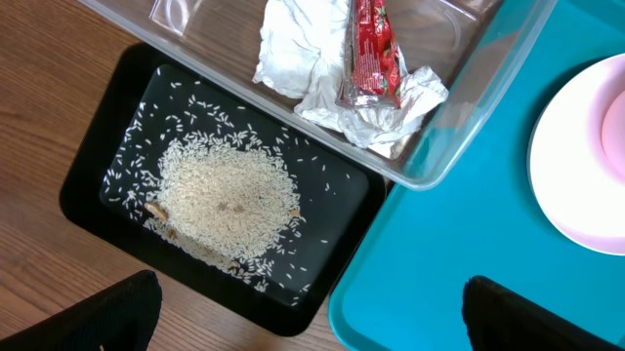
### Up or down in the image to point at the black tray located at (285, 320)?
Down.

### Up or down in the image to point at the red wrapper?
Up.

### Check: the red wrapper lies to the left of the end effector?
No.

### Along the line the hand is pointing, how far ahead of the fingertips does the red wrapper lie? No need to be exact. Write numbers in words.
Twenty centimetres.

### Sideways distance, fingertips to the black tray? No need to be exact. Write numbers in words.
Three centimetres left.

